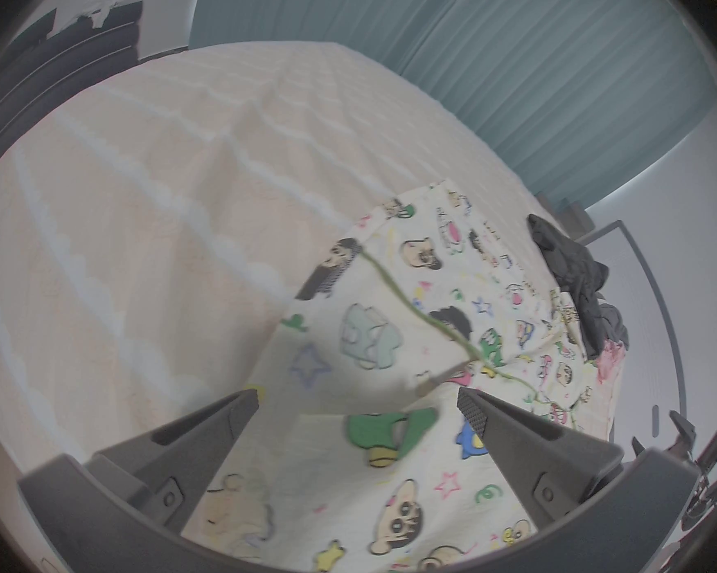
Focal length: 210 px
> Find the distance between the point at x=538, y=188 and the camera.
About 117.5 cm.
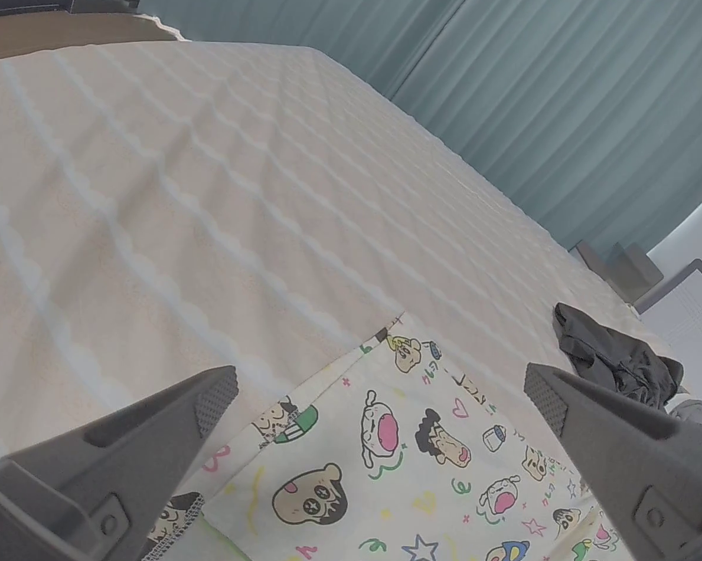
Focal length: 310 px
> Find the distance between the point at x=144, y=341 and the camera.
About 18.1 cm.
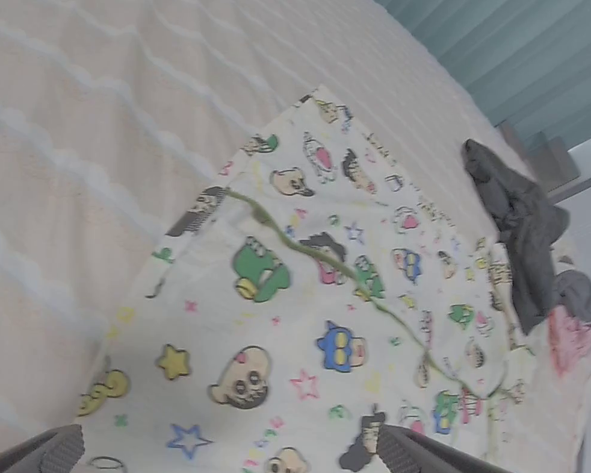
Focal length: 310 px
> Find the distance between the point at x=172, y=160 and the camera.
About 22.8 cm.
